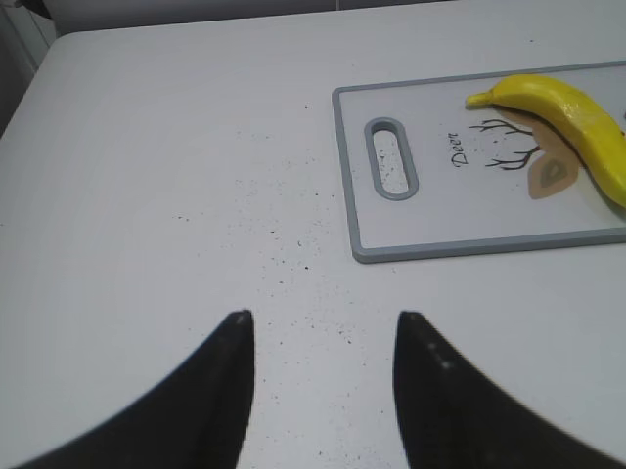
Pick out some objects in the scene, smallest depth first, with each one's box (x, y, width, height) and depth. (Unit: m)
- yellow banana: [466, 74, 160, 133]; 0.417 m
- white cutting board: [333, 63, 293, 199]; 0.422 m

